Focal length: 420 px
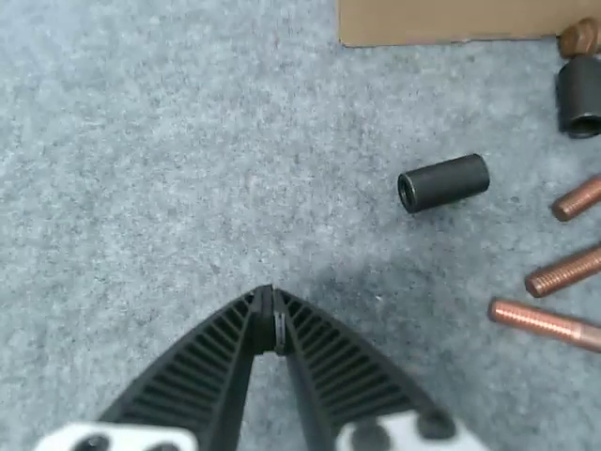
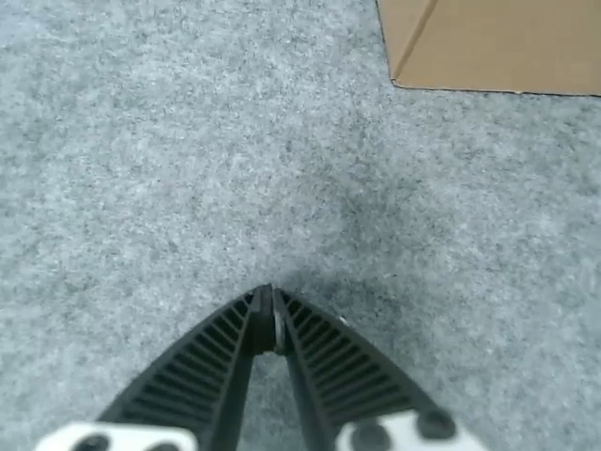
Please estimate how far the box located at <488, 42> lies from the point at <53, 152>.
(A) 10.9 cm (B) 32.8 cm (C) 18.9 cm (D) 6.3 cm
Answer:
(C)
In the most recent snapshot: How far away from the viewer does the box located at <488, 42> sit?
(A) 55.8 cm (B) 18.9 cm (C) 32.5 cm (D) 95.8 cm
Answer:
(B)
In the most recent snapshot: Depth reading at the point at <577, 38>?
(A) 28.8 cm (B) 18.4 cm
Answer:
(B)
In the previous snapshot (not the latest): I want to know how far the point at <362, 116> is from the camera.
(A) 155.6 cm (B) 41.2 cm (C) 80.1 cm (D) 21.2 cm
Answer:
(D)
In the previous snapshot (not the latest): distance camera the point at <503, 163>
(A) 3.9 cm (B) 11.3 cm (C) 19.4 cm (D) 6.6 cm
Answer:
(C)
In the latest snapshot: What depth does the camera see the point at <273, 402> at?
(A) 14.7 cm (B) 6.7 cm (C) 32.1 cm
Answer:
(A)
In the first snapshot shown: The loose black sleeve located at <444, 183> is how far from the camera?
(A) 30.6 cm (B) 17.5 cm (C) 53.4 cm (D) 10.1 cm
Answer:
(B)
